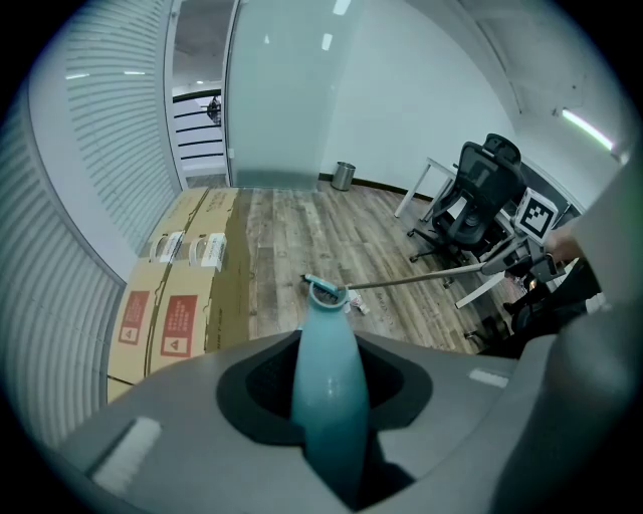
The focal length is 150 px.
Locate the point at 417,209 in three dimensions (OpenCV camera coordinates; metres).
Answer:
(1.467, -0.726, 2.029)

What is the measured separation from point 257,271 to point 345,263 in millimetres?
560

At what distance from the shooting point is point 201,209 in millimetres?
421

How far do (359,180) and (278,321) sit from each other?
77.91 inches

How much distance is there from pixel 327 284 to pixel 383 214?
4.301 feet

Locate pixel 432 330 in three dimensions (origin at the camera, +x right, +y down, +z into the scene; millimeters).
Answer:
(731, 491, 804)

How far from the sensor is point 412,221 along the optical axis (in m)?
1.708

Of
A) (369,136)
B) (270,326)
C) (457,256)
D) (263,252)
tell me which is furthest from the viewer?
(369,136)

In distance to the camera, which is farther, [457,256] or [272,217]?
[457,256]

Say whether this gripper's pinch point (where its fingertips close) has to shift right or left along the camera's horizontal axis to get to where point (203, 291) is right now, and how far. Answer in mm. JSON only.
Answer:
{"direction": "left", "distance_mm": 257}

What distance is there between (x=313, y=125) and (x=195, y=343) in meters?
1.630

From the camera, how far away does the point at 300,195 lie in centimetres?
149.1

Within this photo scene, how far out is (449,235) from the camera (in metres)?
0.895

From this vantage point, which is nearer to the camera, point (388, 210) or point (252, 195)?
point (252, 195)

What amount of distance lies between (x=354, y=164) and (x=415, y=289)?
162.1 centimetres

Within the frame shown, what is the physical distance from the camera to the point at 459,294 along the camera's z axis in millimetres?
1081

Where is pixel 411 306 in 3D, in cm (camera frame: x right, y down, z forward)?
(60.1, 33.7, 89.6)

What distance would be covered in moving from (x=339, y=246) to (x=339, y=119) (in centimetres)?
140.5

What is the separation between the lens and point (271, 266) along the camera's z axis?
0.873 m

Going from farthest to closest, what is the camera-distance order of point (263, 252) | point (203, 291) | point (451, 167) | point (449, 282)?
point (451, 167) → point (449, 282) → point (263, 252) → point (203, 291)

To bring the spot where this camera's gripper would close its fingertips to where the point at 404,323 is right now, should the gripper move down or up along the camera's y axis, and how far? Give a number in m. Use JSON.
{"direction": "down", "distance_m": 0.356}

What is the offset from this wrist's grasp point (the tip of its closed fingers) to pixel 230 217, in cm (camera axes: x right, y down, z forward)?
(-30.3, -18.1, 32.8)

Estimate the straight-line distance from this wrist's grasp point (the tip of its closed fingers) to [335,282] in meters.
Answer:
0.798

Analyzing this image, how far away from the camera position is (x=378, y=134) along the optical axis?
144.3 centimetres

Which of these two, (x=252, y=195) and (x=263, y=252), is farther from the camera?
(x=252, y=195)

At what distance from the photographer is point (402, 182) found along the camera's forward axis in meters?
2.025

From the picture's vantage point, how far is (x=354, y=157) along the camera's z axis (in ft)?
5.405
